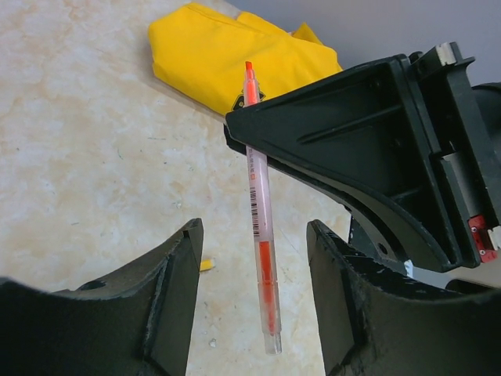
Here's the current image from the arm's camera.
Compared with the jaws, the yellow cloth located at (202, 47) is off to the left.
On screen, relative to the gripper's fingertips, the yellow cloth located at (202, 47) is higher.
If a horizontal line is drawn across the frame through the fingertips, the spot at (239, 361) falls below it.
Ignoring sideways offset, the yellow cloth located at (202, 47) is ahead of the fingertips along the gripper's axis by 38.7 cm.
